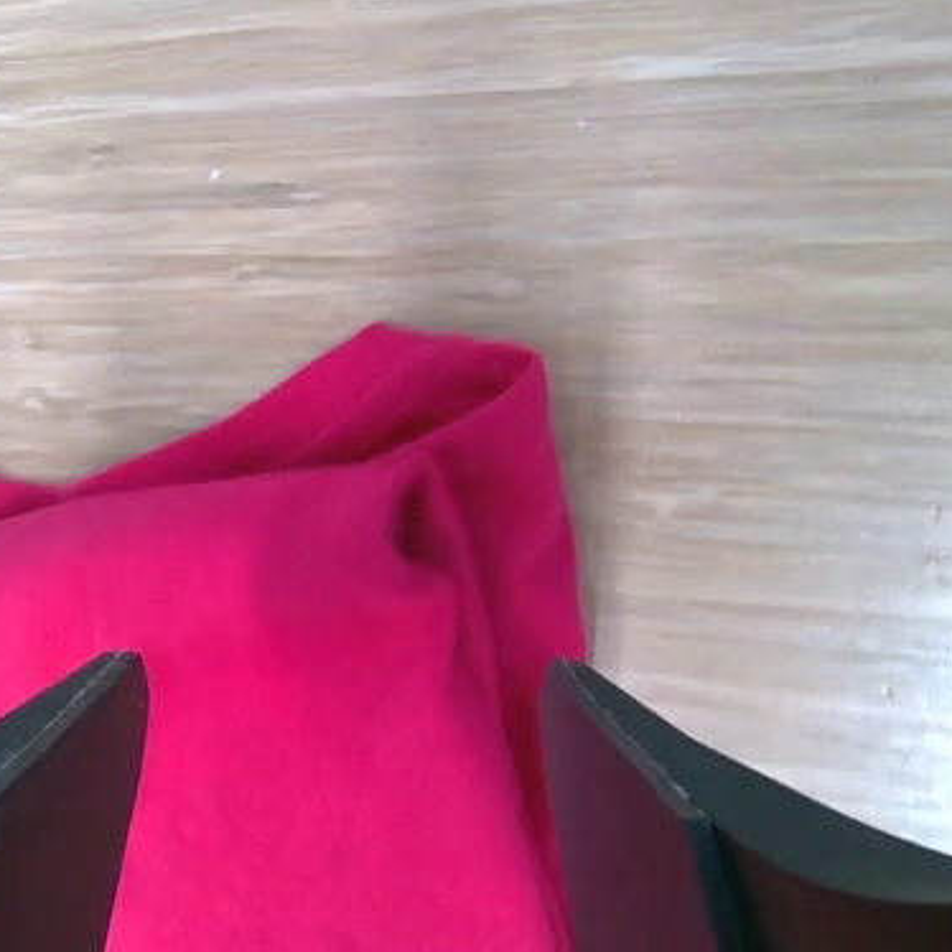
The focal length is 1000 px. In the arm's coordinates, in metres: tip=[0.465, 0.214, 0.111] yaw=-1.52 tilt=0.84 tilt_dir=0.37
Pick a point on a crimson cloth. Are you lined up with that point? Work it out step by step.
Crimson cloth: pixel (337, 571)
Going straight down, the gripper lands at: (432, 630)
Offset right in the image ≈ -0.019 m
Offset up in the image ≈ 0.012 m
Image right, in the arm's axes = (cos(yaw), sin(yaw)) = (cos(-1.52), sin(-1.52)) = (0.051, -0.999)
Image up, in the arm's axes = (-sin(yaw), cos(yaw)) = (0.999, 0.051)
Move = offset right × image right + offset up × image up = -0.019 × (0.051, -0.999) + 0.012 × (0.999, 0.051) = (0.011, 0.020) m
New position = tip + move = (0.465, 0.214) + (0.011, 0.020) = (0.476, 0.234) m
Distance to move = √(0.011² + 0.020²) = 0.023 m
Lined up (within 0.02 m)? 0.023 ≥ 0.02, so no
